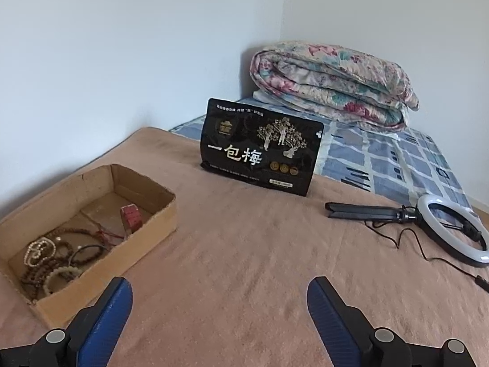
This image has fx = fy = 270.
Judging from the image, the black snack bag is about 23.2 centimetres long.
The black snack bag measures 14.9 centimetres across.
Along the camera's viewing axis, the blanket located at 335,82 is 98.3 centimetres out.
